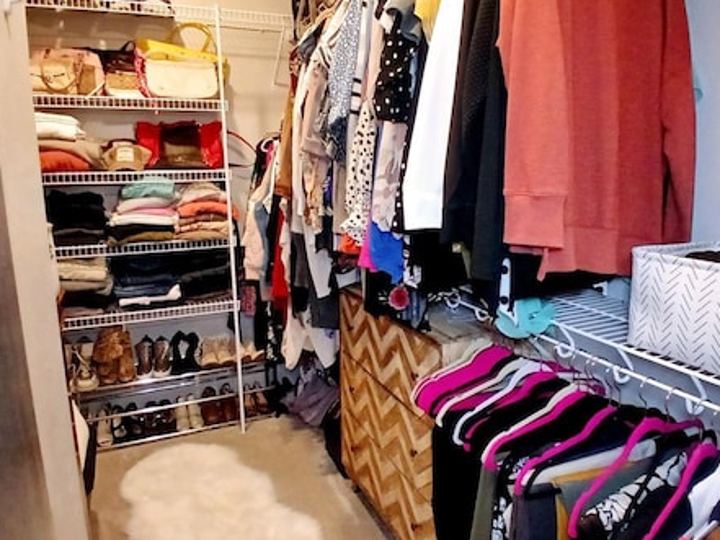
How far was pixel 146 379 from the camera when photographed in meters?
2.46

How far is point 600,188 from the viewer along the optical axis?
0.99 meters

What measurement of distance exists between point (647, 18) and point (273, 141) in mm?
1737

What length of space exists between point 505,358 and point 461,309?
13.7 inches

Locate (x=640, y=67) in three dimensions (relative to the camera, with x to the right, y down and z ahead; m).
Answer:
(0.56, -0.41, 1.02)

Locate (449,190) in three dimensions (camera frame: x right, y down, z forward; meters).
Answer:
(0.17, -0.15, 0.97)

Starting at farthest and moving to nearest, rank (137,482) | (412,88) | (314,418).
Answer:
(314,418) > (137,482) > (412,88)

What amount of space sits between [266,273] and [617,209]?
1661 mm

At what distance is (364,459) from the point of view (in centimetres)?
191

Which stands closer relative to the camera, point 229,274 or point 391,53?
point 391,53

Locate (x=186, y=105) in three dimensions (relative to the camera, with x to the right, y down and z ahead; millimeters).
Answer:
(-787, -752, 2318)

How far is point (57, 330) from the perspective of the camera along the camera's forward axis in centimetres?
90

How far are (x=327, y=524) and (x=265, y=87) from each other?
2076mm

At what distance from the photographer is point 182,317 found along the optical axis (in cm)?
260

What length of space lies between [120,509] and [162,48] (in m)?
1.91

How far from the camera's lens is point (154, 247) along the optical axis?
2.33 m

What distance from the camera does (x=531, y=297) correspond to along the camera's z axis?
1.13m

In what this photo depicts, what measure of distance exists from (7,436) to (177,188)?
88.1 inches

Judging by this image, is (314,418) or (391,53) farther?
(314,418)

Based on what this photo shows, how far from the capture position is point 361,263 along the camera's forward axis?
4.24ft

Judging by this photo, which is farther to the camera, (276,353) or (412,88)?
(276,353)

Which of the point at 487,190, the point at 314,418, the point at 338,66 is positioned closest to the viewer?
the point at 487,190

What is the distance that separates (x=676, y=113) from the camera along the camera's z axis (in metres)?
1.05
